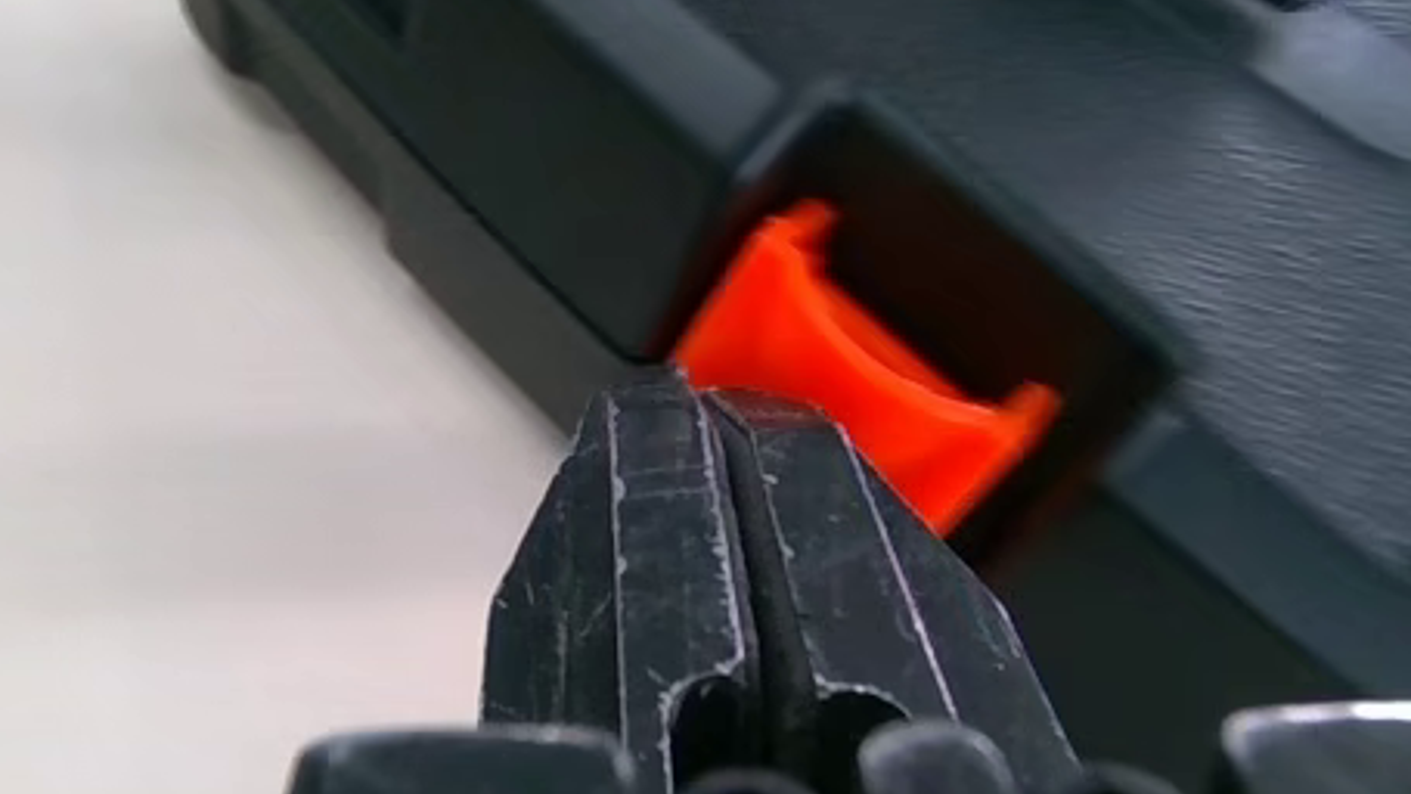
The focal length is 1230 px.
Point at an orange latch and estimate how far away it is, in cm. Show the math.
Pixel: (860, 370)
Edges: (726, 266), (994, 487)
Size in the image = √((994 − 726)² + (487 − 266)²) = 347 px
Real size ≈ 3.0 cm
Depth = focal length × real size / size in the image = 1230 × 3.0 / 347 = 10.6 cm
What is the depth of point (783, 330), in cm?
10.4
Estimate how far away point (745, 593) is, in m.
0.067
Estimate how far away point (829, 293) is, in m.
0.105
